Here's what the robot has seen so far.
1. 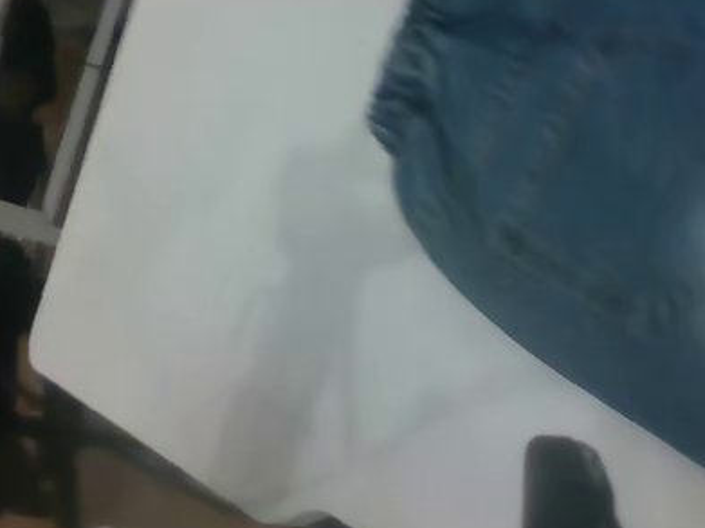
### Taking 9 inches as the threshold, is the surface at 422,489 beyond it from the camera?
Yes

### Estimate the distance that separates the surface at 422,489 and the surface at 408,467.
0.6 inches

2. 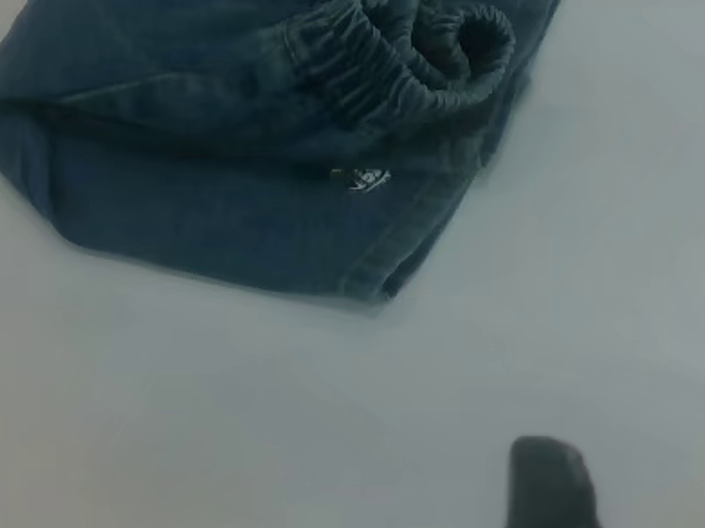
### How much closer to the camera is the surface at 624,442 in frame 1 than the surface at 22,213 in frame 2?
4.0 inches

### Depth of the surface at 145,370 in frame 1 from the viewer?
30.1 inches

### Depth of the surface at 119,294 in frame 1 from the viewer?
31.9 inches

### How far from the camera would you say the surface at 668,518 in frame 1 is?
17.7 inches

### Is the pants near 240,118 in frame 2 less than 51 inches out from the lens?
Yes

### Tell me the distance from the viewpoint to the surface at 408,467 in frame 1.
21.2 inches

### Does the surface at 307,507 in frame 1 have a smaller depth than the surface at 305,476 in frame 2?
No

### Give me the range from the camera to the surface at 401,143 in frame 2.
21.9 inches

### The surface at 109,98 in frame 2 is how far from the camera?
21.6 inches

